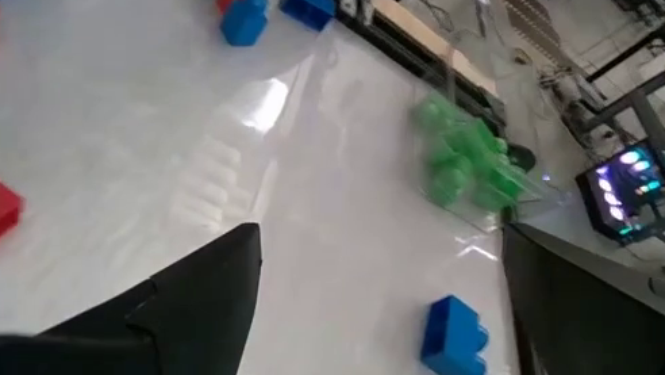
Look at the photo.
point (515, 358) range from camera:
47.8 cm
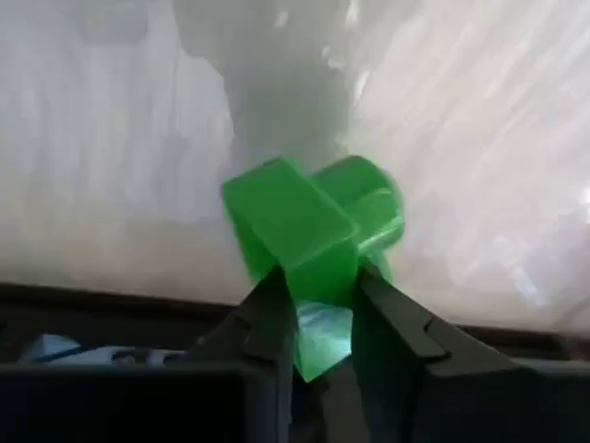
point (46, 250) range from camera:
14.3 cm
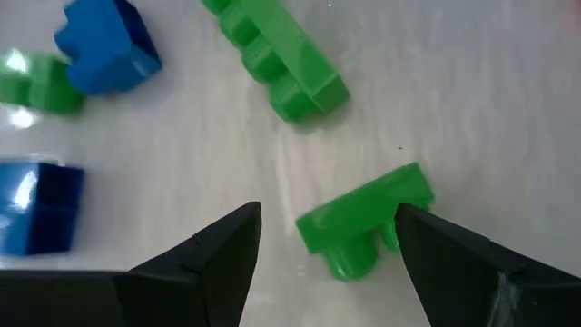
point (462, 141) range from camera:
16.2 cm
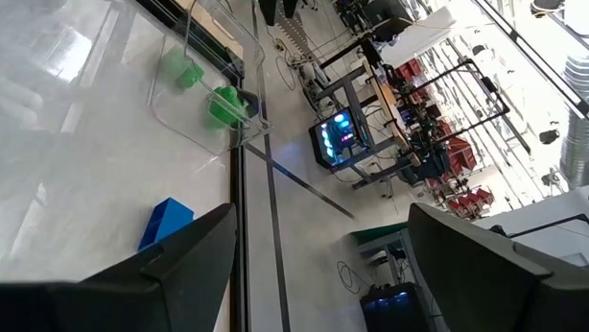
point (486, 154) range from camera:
412.2 cm
